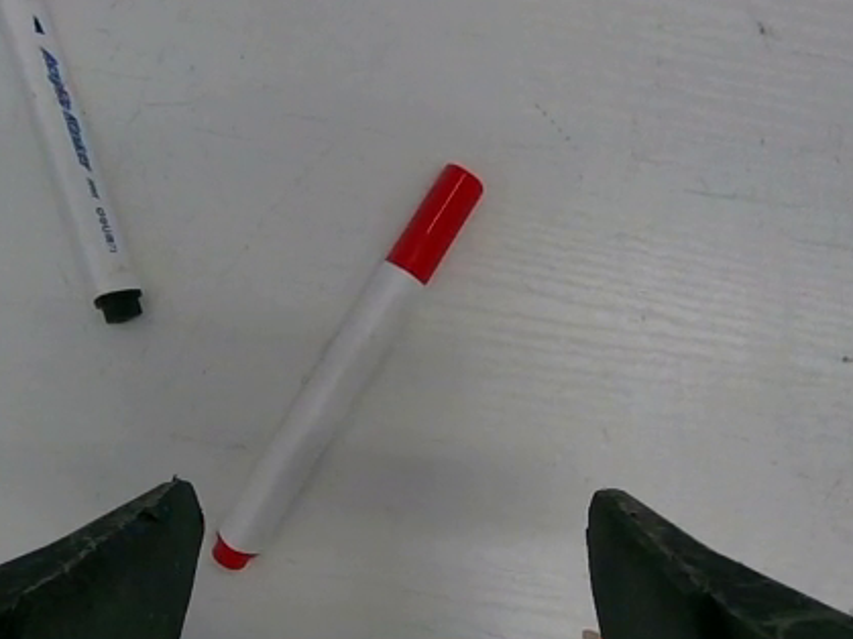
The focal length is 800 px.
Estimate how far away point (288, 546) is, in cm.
22.3
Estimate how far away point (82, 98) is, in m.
0.216
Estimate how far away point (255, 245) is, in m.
0.217
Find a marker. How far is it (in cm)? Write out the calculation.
Position in the image: (318, 414)
Opposite edges: (224, 564), (467, 171)
Size in pixels = √((467 − 224)² + (564 − 171)²) = 462 px
Physical size ≈ 12.4 cm
Depth = focal length × physical size ÷ size in pixels = 800 × 12.4 ÷ 462 = 21.5 cm
